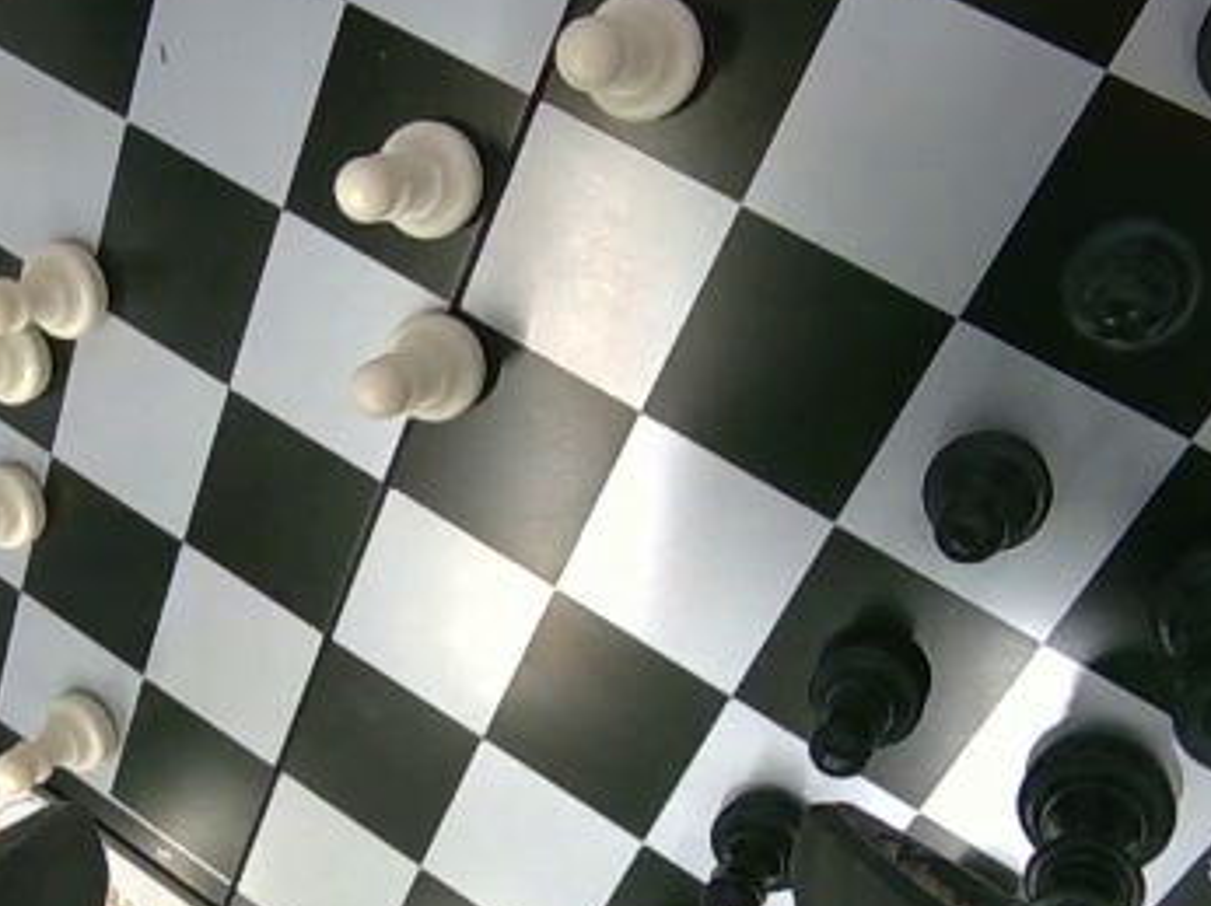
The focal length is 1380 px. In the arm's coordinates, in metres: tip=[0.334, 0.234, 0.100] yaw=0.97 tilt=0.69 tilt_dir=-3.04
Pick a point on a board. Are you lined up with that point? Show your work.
Board: at (446, 683)
Going straight down, the gripper lands at: (666, 642)
Gap right in the image ≈ -0.038 m
Gap up in the image ≈ -0.013 m
Image right, in the arm's axes = (cos(yaw), sin(yaw)) = (cos(0.97), sin(0.97)) = (0.565, 0.825)
Image up, in the arm's axes = (-sin(yaw), cos(yaw)) = (-0.825, 0.565)
Move = gap right × image right + gap up × image up = -0.038 × (0.565, 0.825) + (-0.013) × (-0.825, 0.565) = (-0.011, -0.039) m
Goal = tip + move = (0.334, 0.234) + (-0.011, -0.039) = (0.323, 0.195) m
Length of the move = √((-0.011)² + (-0.039)²) = 0.041 m
Lined up (within 0.02 m)? 0.041 ≥ 0.02, so no
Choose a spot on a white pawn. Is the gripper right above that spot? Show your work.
White pawn: at (631, 54)
Going straight down, the gripper lands at: (666, 642)
Gap right in the image ≈ -0.001 m
Gap up in the image ≈ 0.082 m
Image right, in the arm's axes = (cos(yaw), sin(yaw)) = (cos(0.97), sin(0.97)) = (0.565, 0.825)
Image up, in the arm's axes = (-sin(yaw), cos(yaw)) = (-0.825, 0.565)
Move = gap right × image right + gap up × image up = -0.001 × (0.565, 0.825) + 0.082 × (-0.825, 0.565) = (-0.068, 0.046) m
Goal = tip + move = (0.334, 0.234) + (-0.068, 0.046) = (0.266, 0.280) m
Length of the move = √((-0.068)² + 0.046²) = 0.082 m
Lined up (within 0.02 m)? 0.082 ≥ 0.02, so no
